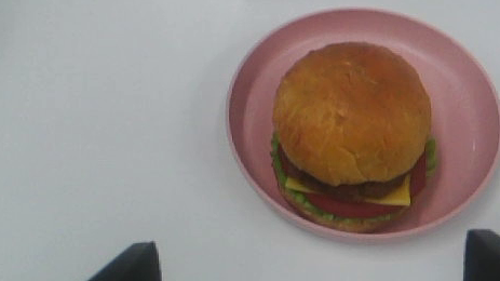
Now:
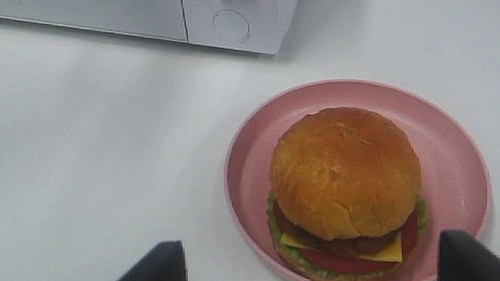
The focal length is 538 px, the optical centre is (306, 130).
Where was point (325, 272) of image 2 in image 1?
[331, 216]
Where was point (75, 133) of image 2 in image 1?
[67, 68]
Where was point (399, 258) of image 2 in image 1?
[406, 202]
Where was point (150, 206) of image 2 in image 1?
[150, 146]
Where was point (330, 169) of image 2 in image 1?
[337, 112]
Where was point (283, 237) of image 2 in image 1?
[288, 180]
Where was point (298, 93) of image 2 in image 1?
[302, 24]
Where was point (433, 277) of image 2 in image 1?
[442, 219]
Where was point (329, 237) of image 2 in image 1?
[335, 182]
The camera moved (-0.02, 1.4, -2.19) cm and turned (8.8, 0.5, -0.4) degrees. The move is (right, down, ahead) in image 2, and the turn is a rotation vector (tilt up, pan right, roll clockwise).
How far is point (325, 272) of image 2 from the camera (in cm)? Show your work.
Match in image 1: (331, 216)
Lens distortion: small
Corrected for the turn = (331, 216) rotated by (-8.8, -0.5, 0.4) degrees = (326, 304)
Parallax in y = 304 - 272 = 32 px
Pixels from centre = 304 - 130 = 174 px
Depth = (focal length * move down - pixels from centre * move ahead) / parallax = (538 * 1.4 - 174 * (-2.19)) / 32 = (753.2 - (-381.06)) / 32 = 1134.26 / 32 = 35.4 cm
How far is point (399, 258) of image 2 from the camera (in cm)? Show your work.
Match in image 1: (406, 202)
Lens distortion: small
Corrected for the turn = (406, 202) rotated by (-8.8, -0.5, 0.4) degrees = (404, 289)
Parallax in y = 289 - 258 = 31 px
Pixels from centre = 289 - 130 = 159 px
Depth = (focal length * move down - pixels from centre * move ahead) / parallax = (538 * 1.4 - 159 * (-2.19)) / 31 = (753.2 - (-348.21)) / 31 = 1101.41 / 31 = 35.5 cm
